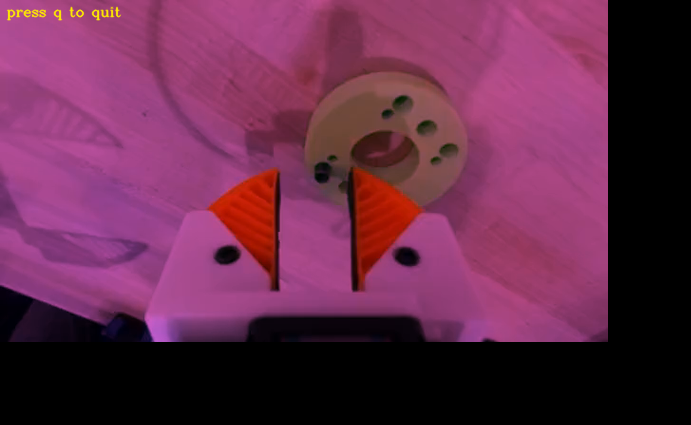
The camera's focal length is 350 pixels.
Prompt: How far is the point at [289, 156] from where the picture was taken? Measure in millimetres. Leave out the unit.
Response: 223

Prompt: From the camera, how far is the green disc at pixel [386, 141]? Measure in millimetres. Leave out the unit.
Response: 208

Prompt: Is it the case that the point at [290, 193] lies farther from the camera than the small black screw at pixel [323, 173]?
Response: yes

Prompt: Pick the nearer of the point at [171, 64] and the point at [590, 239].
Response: point at [171, 64]

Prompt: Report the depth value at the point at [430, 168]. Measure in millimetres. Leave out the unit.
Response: 193

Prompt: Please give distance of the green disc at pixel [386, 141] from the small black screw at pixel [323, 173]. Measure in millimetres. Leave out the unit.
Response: 42

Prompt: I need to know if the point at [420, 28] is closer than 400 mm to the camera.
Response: yes

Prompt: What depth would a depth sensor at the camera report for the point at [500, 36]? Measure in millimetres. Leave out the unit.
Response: 171

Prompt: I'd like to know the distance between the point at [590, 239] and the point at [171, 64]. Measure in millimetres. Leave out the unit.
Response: 297

